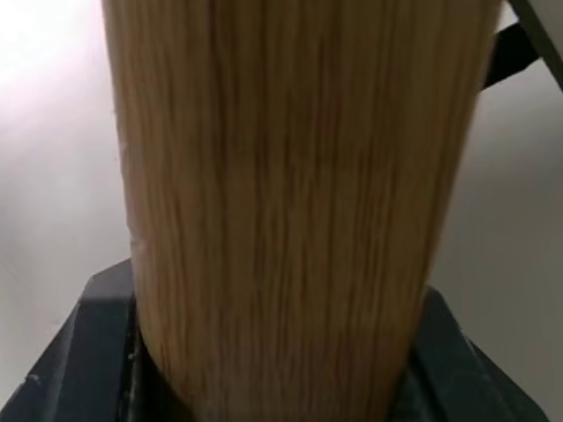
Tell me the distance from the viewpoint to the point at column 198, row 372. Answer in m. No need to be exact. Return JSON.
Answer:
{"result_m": 0.06}
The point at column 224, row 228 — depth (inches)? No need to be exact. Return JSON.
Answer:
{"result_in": 2}
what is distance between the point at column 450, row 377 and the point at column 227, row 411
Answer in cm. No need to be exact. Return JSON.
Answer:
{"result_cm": 2}
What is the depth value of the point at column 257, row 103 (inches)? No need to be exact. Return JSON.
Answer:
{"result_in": 2}
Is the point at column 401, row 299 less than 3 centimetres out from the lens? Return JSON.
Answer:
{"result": false}
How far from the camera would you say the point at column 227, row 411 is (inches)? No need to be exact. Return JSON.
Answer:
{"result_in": 3}
